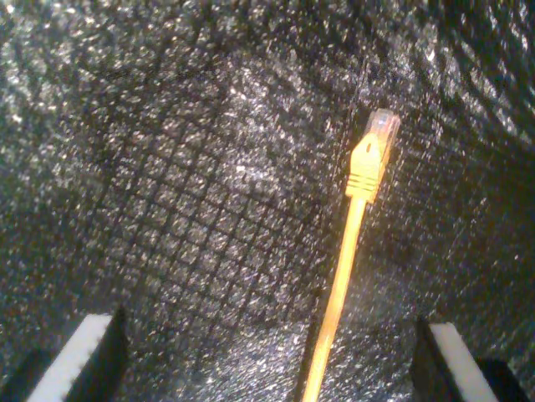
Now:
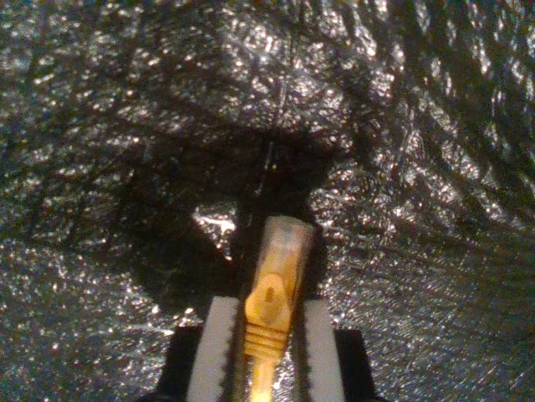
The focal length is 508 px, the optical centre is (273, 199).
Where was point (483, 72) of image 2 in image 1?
[494, 29]
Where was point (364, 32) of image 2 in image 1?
out of view
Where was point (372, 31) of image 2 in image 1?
out of view
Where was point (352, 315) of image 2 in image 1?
[414, 194]
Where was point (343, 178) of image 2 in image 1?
[408, 90]
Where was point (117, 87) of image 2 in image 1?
[280, 20]
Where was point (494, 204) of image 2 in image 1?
[509, 121]
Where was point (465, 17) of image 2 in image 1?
out of view
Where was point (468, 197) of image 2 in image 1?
[491, 113]
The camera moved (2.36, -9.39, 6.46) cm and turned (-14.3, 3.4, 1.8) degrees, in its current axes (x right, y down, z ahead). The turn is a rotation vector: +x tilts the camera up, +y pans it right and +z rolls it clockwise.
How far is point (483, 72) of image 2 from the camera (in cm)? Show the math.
Match in image 1: (494, 29)
Lens distortion: small
Corrected for the turn = (494, 29) rotated by (14.3, -3.4, -1.8) degrees = (476, -129)
Shift in y = -129 - 72 = -201 px
Pixels from centre = -129 - 199 = -328 px
Depth = (focal length * move down - pixels from centre * move ahead) / shift = (508 * (-9.39) - (-328) * 6.46) / (-201) = (-4770.12 - (-2118.88)) / (-201) = -2651.24 / (-201) = 13.2 cm
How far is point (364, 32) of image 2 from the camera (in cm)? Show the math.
Match in image 1: out of view, so can't triangulate
Estimated depth ~ 12.2 cm
